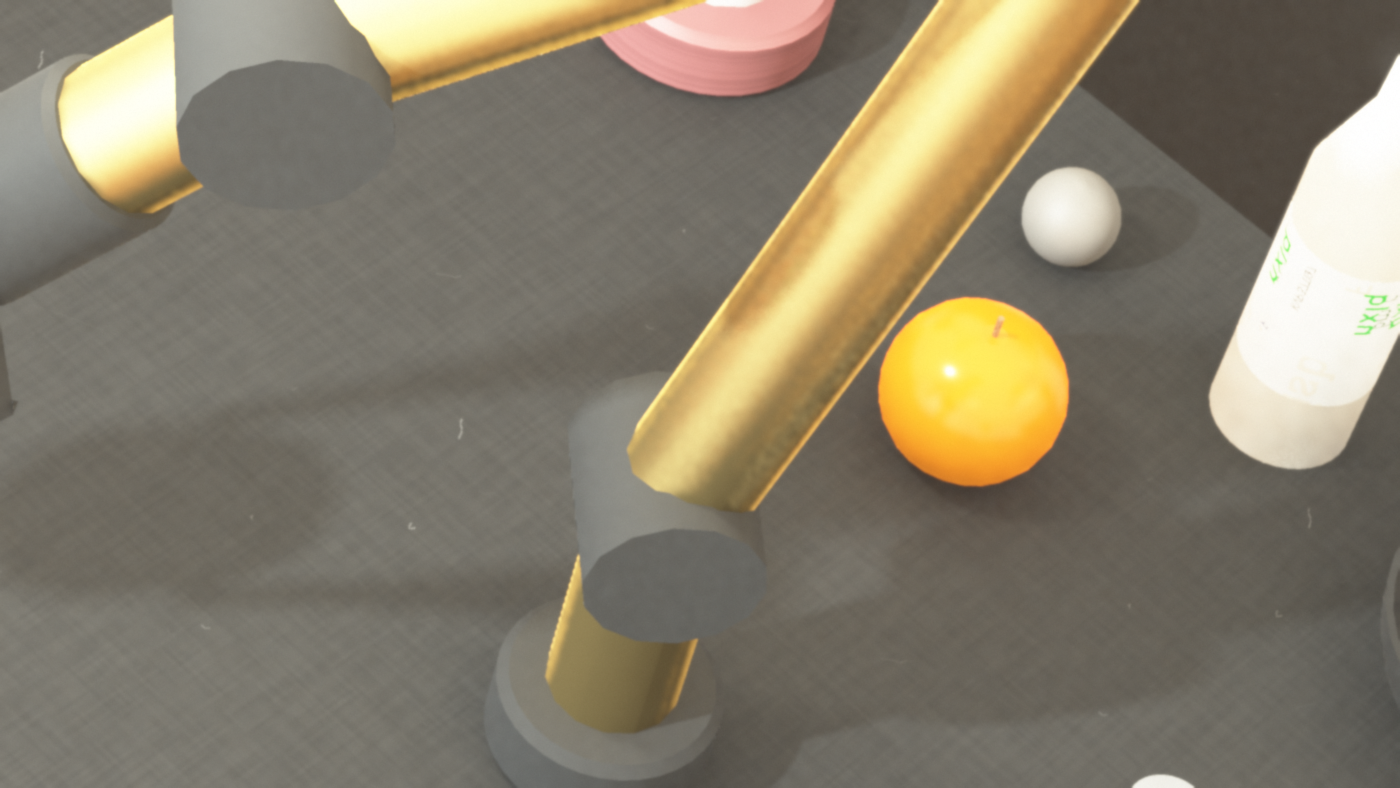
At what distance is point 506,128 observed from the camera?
198.3 centimetres

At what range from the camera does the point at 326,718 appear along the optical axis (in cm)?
176.9

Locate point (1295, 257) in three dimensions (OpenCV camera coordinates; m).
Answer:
(0.233, -0.053, 1.876)

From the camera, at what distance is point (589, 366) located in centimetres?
190.7

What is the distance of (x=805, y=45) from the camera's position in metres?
2.017

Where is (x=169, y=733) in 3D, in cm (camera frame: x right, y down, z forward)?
(-19.4, 12.4, 175.0)

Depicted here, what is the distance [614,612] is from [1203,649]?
0.305 m

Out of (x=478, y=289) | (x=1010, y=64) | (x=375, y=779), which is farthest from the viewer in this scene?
(x=478, y=289)

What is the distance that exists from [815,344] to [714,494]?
3.25 inches

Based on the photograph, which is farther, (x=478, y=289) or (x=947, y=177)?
(x=478, y=289)

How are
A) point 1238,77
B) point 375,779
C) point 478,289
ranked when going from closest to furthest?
point 375,779 → point 478,289 → point 1238,77

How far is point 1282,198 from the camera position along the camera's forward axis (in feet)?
8.334

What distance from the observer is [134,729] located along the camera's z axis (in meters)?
1.748

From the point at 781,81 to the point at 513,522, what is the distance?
275mm

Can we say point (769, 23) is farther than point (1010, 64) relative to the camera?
Yes

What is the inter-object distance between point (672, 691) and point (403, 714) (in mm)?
106

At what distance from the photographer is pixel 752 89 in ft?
6.618

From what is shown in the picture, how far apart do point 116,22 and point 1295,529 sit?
20.70 inches

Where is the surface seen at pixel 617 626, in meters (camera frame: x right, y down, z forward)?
(-0.029, 0.082, 1.680)

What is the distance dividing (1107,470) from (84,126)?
1.971 feet

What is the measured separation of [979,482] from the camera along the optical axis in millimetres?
1883

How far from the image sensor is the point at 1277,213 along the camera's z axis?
254.8cm
